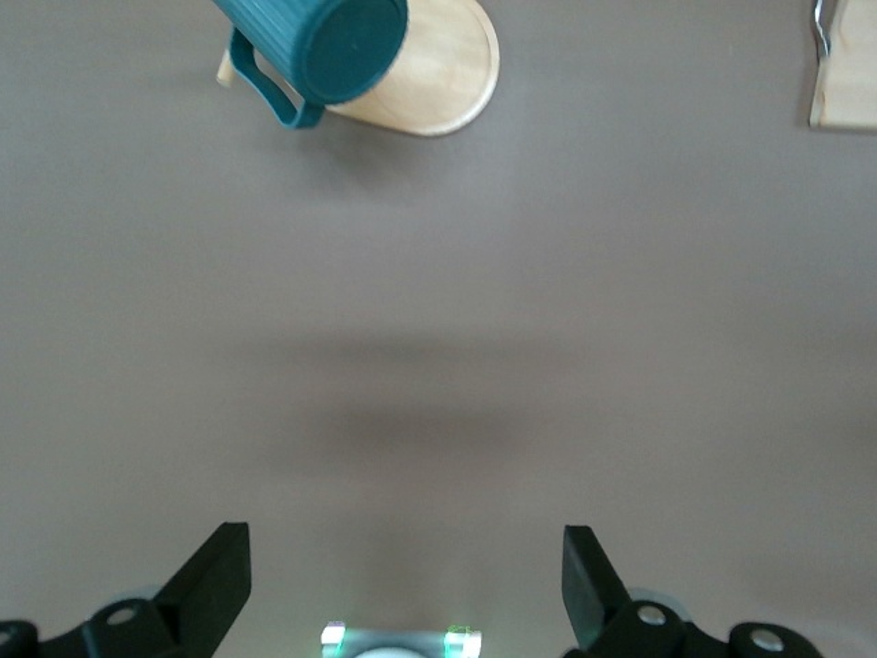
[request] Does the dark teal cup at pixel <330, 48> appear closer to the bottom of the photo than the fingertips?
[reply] no
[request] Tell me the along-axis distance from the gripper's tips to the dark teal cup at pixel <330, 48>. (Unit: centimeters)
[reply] 16.3 cm
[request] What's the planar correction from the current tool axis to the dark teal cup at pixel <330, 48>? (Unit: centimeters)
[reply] left: 5.5 cm / up: 21.6 cm
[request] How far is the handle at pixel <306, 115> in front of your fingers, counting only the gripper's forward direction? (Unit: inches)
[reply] 10.3 in
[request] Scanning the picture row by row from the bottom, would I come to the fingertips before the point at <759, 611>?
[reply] no
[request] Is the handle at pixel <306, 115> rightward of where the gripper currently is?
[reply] no
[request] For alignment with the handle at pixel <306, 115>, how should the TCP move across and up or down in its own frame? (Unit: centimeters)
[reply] left: 9.5 cm / up: 20.8 cm
